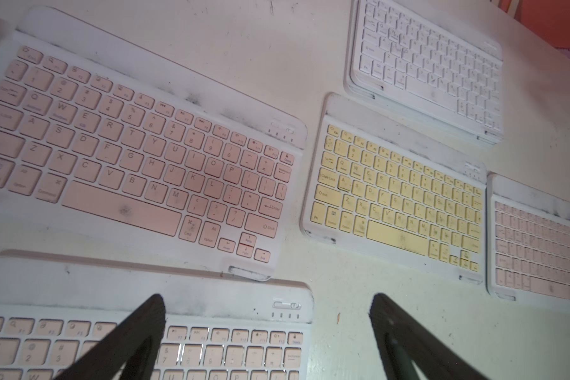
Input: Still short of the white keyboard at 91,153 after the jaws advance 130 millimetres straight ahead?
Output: no
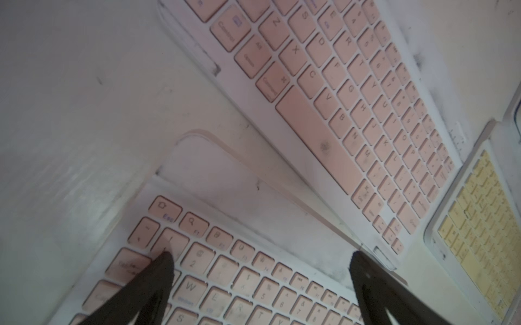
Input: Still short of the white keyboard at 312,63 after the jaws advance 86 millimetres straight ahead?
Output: no
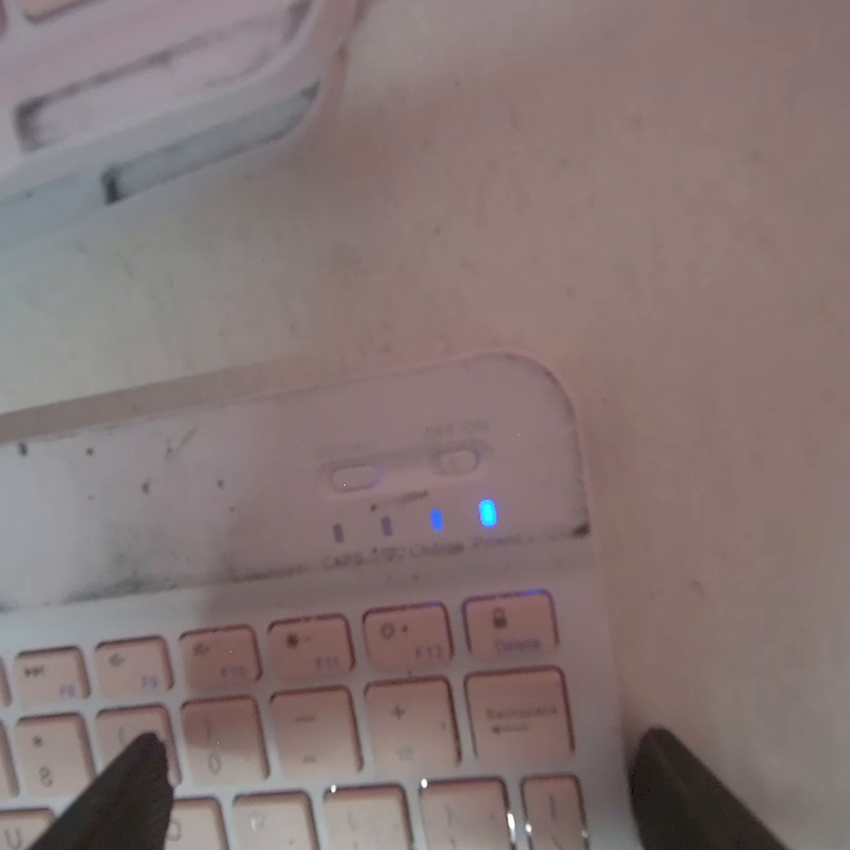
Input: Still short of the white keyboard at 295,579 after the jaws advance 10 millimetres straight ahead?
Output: yes
